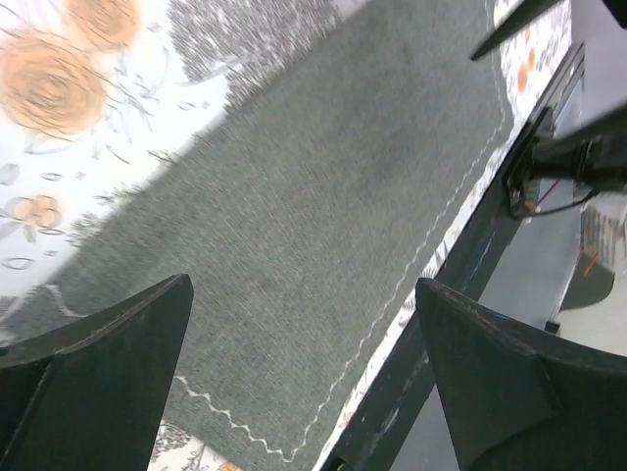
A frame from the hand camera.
How far from the camera would you say the surface at (207,174) is? [millimetres] Use a full sentence. Looking through the camera, the surface at (207,174) is about 212 mm away.
Tell me how far into the scene the surface at (610,333) sits, measured from the camera. [millimetres] Use a full sentence. The surface at (610,333) is at a depth of 1515 mm.
Report the depth value at the surface at (506,206). [millimetres] Use a full sentence. From the viewpoint of this photo, the surface at (506,206) is 551 mm away.
Please tell me the depth of the surface at (150,236) as seen from the camera. [millimetres] Use a full sentence. From the lens, the surface at (150,236) is about 195 mm away.
Is the surface at (325,148) in excess of 600 mm from the lens? no
Which of the surface at (134,331) or the surface at (513,303) is the shorter distance from the camera? Use a full sentence. For the surface at (134,331) versus the surface at (513,303), closer to the camera is the surface at (134,331).
